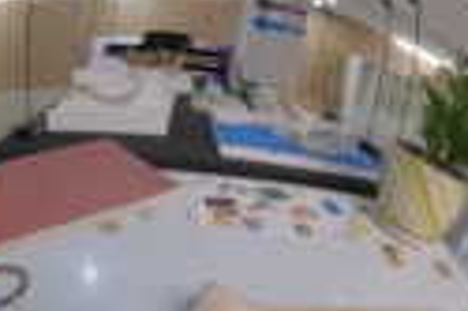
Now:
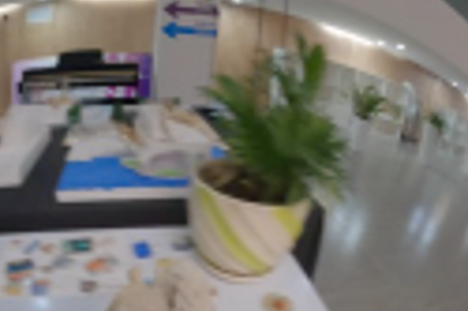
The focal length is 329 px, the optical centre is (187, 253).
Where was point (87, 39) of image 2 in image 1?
[169, 23]
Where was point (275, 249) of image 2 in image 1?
[450, 220]
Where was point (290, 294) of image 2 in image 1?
[446, 262]
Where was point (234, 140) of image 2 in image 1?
[434, 125]
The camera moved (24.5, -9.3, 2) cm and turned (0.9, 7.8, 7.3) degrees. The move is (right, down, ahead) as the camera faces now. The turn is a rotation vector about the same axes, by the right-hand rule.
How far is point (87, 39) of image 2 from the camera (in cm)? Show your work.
Match in image 1: (169, 23)
Lens distortion: too large to triangulate
Depth by eye ≈ 426.0 cm
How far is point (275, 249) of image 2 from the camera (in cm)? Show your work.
Match in image 1: (450, 220)
Lens distortion: too large to triangulate
Depth by eye ≈ 44.7 cm
